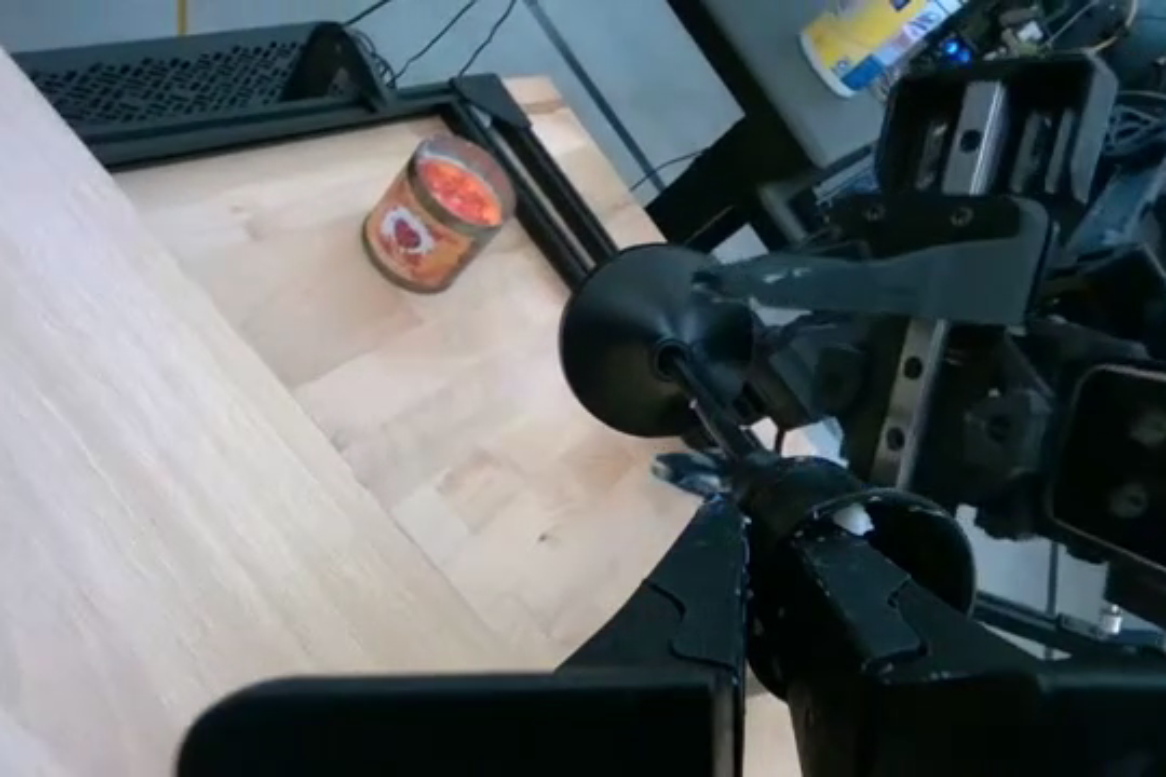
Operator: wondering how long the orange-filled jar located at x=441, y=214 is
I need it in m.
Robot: Around 0.112 metres
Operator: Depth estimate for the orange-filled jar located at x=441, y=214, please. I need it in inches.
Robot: Around 18.0 inches
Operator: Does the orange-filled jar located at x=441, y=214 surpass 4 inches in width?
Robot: No
